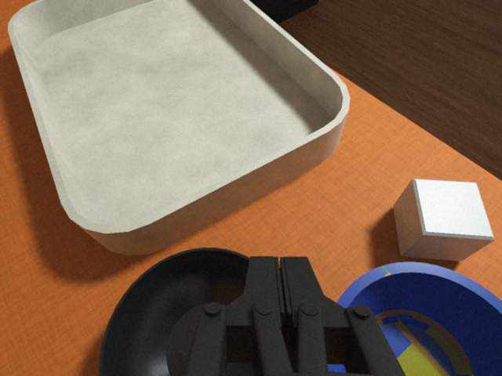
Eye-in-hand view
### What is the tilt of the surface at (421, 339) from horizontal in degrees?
0°.

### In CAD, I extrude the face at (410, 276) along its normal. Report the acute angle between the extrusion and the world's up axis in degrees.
75°.

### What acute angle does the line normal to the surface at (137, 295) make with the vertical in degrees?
72°.

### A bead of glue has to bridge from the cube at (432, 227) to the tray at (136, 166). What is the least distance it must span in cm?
5.2 cm.

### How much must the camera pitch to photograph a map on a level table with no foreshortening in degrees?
32°.

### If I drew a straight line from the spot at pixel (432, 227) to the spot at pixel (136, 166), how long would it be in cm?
18.3 cm.

